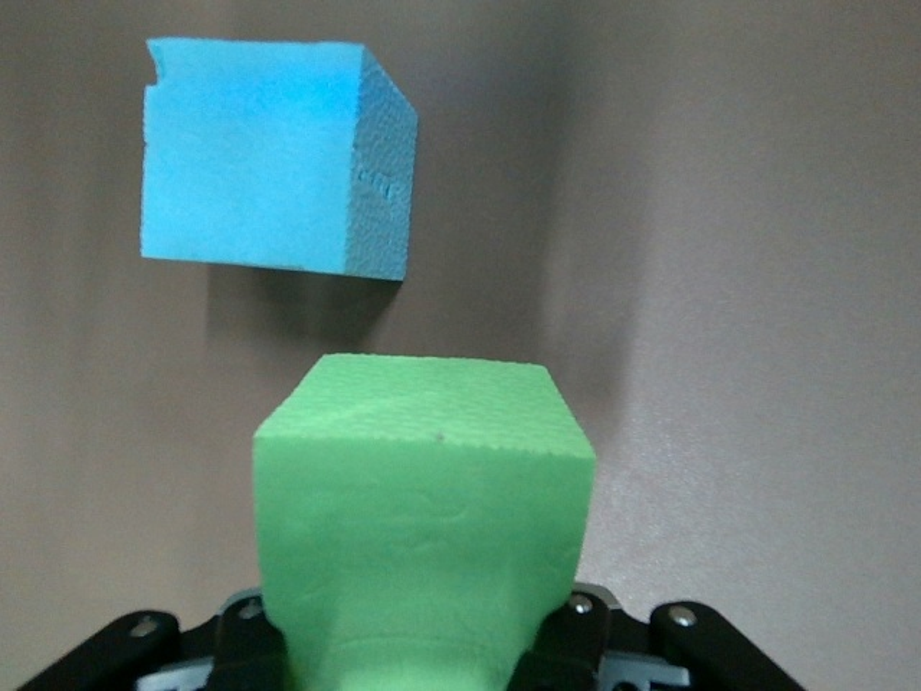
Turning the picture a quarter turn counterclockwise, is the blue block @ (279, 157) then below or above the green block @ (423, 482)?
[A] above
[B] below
B
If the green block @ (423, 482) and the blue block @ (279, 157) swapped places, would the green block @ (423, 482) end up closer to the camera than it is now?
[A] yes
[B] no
B
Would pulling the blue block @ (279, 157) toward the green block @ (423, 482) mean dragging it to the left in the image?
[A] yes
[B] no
B
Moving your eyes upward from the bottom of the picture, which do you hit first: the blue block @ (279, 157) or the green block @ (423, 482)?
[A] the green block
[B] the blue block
A
